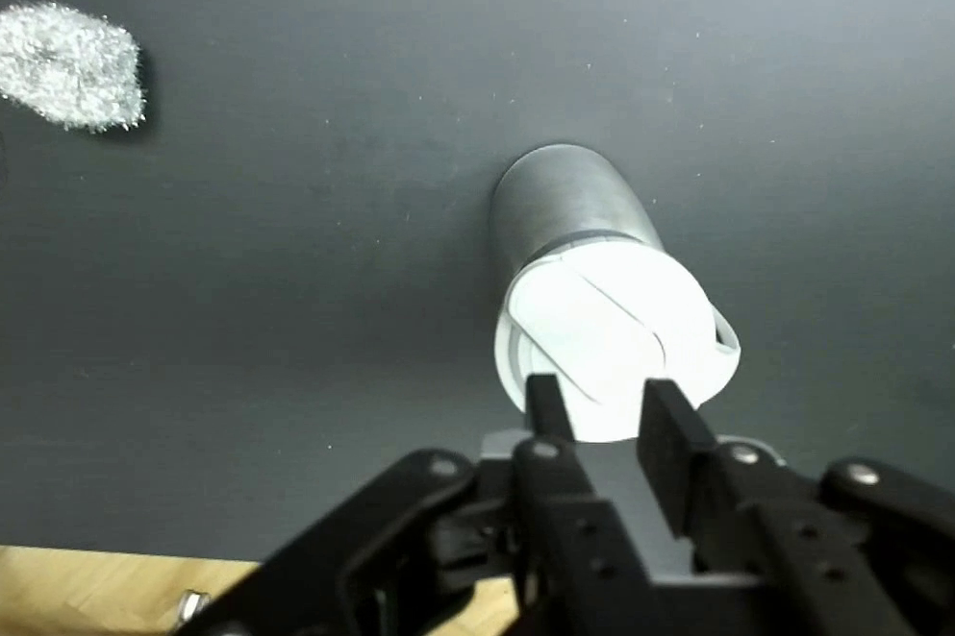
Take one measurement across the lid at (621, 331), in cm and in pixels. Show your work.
Actual size ≈ 8.6 cm
Edge pixels: (505, 387), (704, 292)
Size in the image = sqrt((704 - 505)^2 + (387 - 292)^2) = 221 px
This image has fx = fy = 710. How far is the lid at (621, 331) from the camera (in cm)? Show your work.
Distance from the camera = focal length * actual size / size in the image = 710 * 8.6 / 221 = 27.6 cm
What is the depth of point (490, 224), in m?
0.482
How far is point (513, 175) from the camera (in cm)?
46.9
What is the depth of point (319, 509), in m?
0.616
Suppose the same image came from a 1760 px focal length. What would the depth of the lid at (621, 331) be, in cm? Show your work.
Distance from the camera = focal length * actual size / size in the image = 1760 * 8.6 / 221 = 68.5 cm
